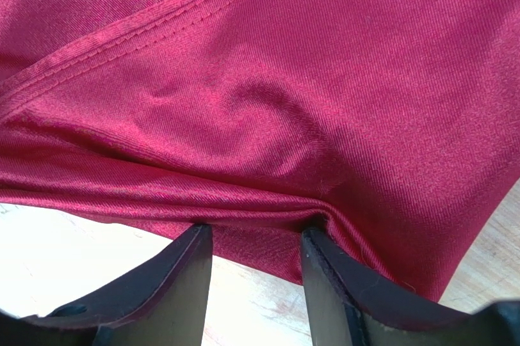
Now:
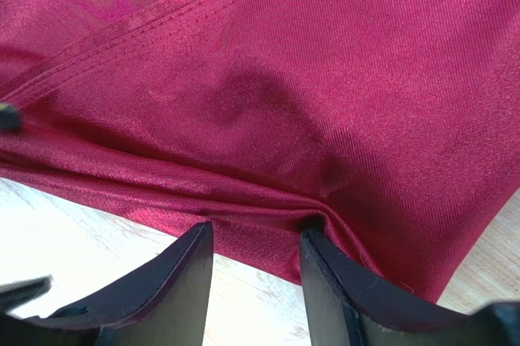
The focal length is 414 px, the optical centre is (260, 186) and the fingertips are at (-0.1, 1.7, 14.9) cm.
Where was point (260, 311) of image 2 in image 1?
[244, 291]
